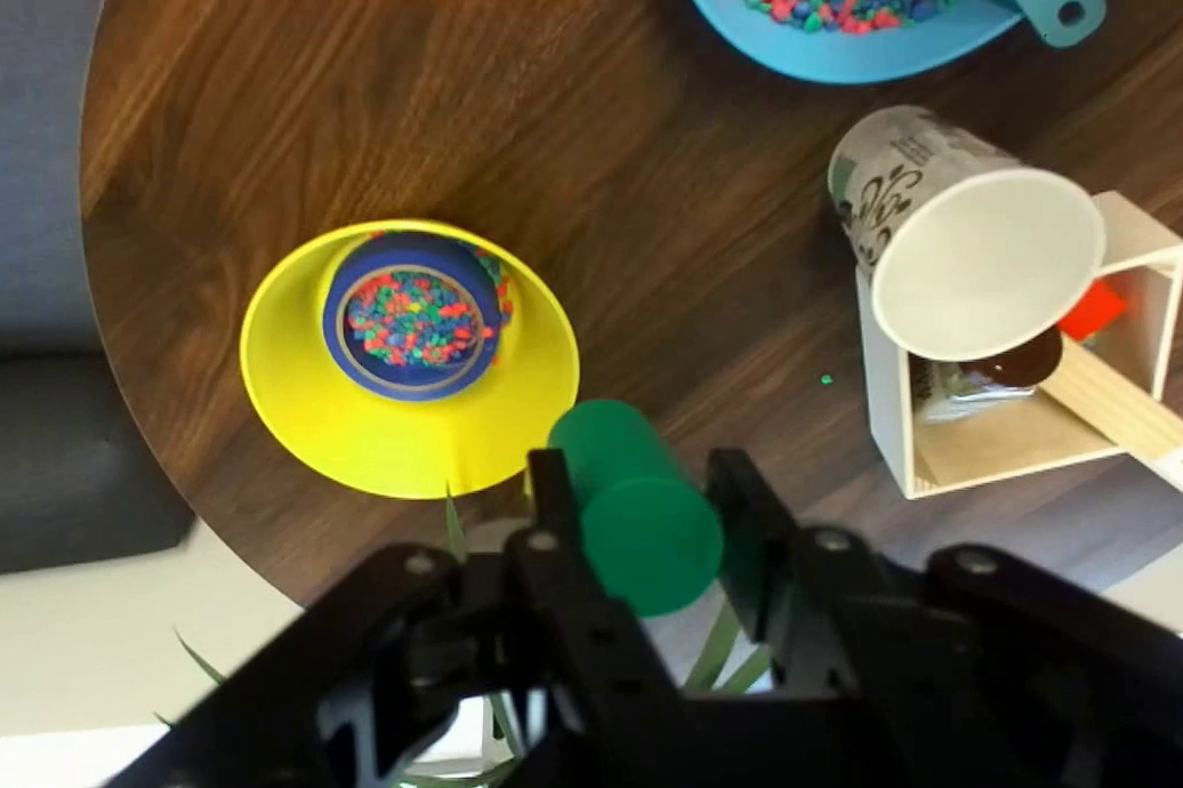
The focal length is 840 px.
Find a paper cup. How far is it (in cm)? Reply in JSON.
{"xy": [975, 232], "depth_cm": 33.7}
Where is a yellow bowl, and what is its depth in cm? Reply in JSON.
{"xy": [402, 449], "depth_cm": 50.0}
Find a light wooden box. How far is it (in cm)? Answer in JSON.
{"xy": [1027, 437], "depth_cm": 49.1}
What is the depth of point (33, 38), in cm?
99.0
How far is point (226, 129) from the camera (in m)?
0.423
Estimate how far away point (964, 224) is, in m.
0.333
